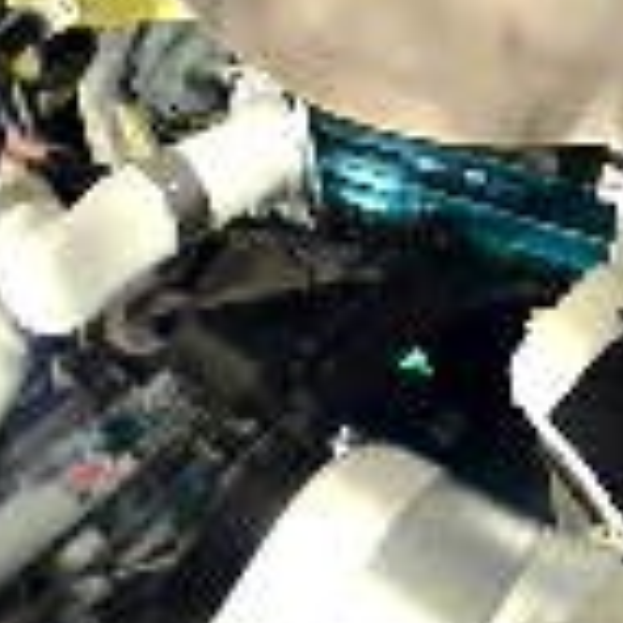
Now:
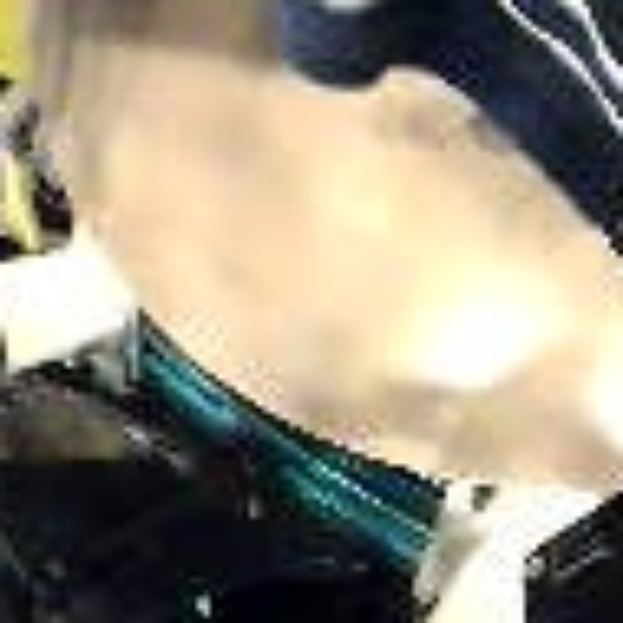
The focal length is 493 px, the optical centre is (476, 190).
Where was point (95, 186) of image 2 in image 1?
[266, 36]
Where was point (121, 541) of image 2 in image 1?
[354, 310]
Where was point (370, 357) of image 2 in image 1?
[554, 50]
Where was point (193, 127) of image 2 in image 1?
out of view
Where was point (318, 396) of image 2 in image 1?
[513, 105]
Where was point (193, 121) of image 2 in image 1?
out of view
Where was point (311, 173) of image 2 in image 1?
out of view
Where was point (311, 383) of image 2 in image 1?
[506, 95]
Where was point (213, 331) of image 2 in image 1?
[409, 92]
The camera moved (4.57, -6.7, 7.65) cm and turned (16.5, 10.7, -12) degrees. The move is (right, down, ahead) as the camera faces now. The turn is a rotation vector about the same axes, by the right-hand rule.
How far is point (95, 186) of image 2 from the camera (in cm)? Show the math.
Same point in image 1: (266, 36)
Lens distortion: too large to triangulate
Estimated depth ≈ 30.5 cm
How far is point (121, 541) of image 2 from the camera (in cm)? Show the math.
Same point in image 1: (354, 310)
Lens distortion: too large to triangulate
Estimated depth ≈ 23.4 cm
